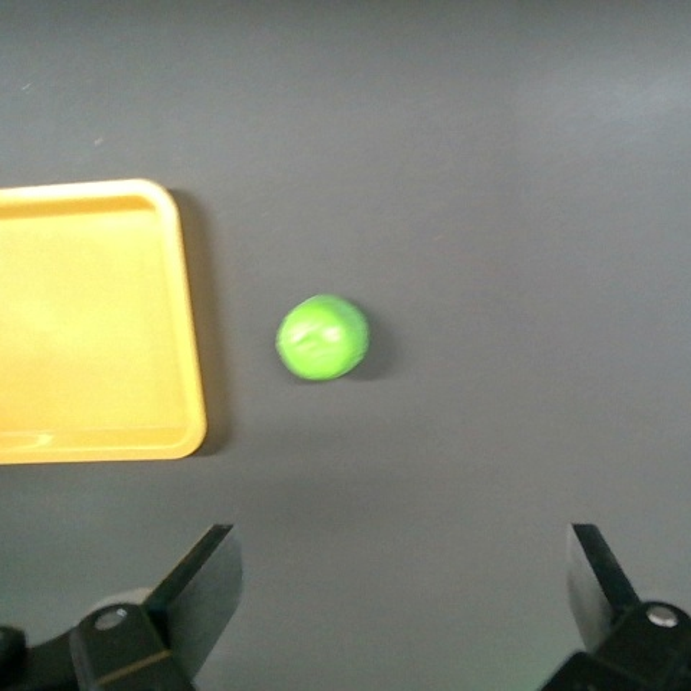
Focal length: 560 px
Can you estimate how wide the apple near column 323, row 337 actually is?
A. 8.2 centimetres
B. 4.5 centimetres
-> A.
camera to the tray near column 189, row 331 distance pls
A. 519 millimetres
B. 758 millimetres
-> A.
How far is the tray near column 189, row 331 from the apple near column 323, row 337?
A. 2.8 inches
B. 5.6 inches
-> B.
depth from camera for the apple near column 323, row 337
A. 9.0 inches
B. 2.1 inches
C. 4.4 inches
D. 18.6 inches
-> D.
